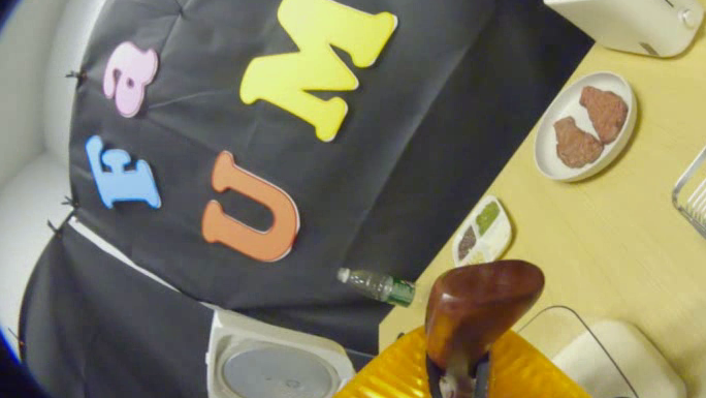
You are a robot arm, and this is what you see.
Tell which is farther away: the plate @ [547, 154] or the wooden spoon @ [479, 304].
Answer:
the plate
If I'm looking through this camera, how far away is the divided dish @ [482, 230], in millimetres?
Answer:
about 609 millimetres
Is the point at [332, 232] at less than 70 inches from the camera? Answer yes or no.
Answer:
yes
